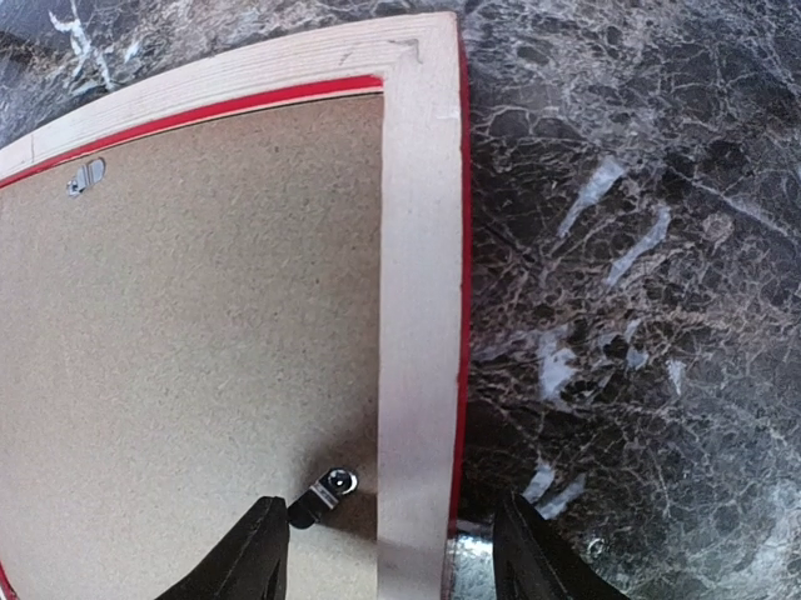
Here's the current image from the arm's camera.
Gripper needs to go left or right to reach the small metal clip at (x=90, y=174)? left
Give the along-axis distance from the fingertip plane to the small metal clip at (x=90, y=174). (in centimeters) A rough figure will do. 7
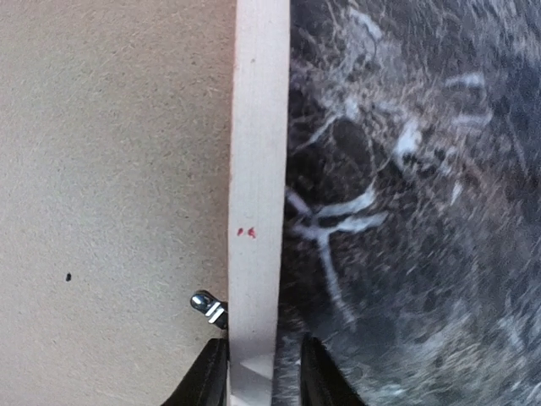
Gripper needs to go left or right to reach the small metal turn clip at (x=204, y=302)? left
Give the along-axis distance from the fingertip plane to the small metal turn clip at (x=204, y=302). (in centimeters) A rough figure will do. 1
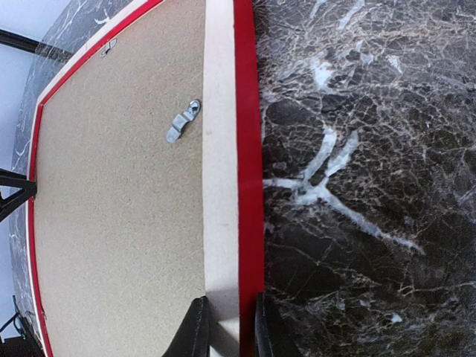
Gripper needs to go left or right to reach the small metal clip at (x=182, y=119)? left
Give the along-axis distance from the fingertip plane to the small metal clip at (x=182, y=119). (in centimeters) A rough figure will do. 6
